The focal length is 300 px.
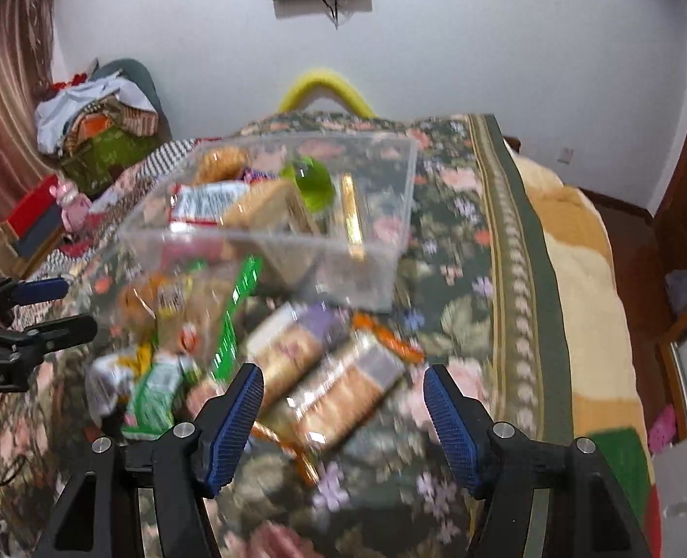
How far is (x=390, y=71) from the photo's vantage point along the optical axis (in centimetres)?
108.8

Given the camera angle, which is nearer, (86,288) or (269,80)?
(86,288)

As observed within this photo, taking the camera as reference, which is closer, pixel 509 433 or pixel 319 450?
pixel 509 433

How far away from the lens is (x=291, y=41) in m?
1.014

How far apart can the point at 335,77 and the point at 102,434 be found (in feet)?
4.687

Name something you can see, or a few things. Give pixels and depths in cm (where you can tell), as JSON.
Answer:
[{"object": "floral cloth", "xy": [453, 286], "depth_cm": 22.9}, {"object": "clear plastic box", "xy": [401, 193]}]

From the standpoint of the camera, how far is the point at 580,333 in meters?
0.183

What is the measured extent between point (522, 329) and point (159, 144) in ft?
5.903

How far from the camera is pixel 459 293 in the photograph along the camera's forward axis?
0.730 ft

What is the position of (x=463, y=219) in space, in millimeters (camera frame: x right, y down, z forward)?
(122, -62, 287)

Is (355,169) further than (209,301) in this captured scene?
Yes

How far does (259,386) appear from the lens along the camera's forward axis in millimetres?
106

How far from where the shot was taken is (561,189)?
0.297 meters

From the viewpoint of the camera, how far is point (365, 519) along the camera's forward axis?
0.122 meters

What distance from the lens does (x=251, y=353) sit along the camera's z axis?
0.178m

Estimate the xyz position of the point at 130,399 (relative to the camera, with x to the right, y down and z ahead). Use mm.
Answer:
(-141, 77, 150)

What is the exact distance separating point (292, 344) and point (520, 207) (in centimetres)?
27.7

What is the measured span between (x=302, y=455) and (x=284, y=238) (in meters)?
0.130
